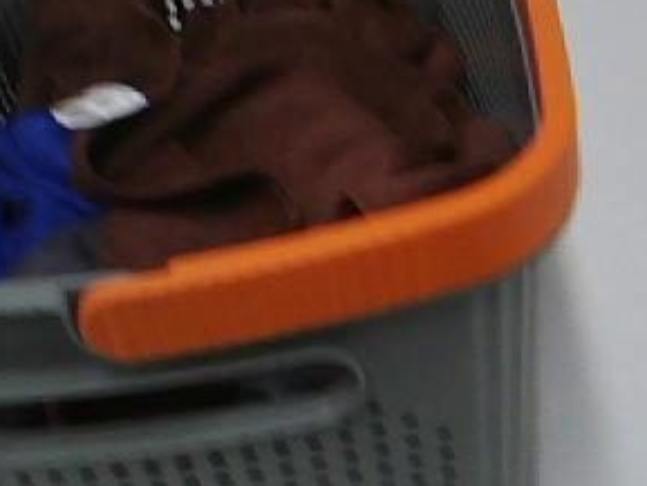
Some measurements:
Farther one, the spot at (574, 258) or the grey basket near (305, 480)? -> The spot at (574, 258)
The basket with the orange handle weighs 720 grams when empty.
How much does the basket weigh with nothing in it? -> It weighs 720 grams when empty.
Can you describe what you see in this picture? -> A grey plastic basket with an orange handle holds crumpled brown and blue fabric, next to a plain pale surface.
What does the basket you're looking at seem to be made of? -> Plastic
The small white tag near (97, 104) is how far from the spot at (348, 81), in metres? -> About 0.122 m
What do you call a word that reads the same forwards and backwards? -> A palindrome
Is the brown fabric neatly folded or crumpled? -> The brown fabric is crumpled.
